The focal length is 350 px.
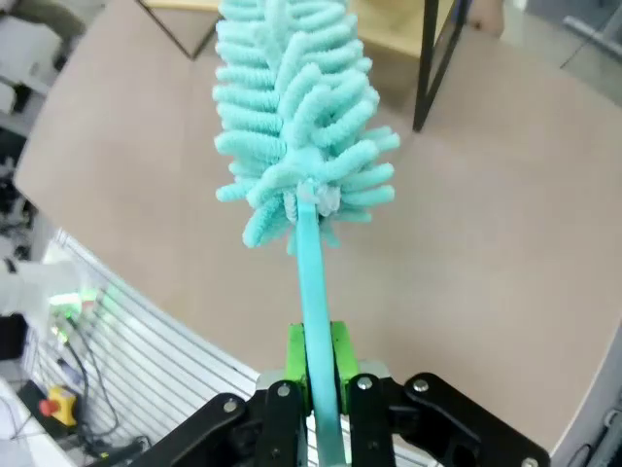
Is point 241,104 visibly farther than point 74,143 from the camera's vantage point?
No

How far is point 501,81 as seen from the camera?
15.20 inches

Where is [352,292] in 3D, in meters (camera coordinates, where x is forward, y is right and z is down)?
(0.436, 0.059, 0.060)

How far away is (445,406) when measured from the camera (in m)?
0.087

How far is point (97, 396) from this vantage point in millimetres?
642

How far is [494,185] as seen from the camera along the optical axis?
38.3 cm

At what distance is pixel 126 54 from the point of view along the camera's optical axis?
0.585 meters

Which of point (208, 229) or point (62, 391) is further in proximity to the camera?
point (62, 391)

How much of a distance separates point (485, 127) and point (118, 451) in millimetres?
881

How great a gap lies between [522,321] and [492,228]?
117mm

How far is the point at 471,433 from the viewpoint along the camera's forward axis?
0.246 feet

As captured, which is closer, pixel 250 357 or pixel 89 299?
pixel 250 357

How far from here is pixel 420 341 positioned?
39.8cm

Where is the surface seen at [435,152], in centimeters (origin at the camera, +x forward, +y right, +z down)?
(41.4, 16.4, -11.5)

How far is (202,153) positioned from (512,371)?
1.666ft

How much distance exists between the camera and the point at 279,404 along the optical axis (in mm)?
95

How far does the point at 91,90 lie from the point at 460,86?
2.242 feet

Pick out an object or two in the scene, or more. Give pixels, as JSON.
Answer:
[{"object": "duster", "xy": [292, 117]}, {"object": "shelf leg", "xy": [427, 66]}]
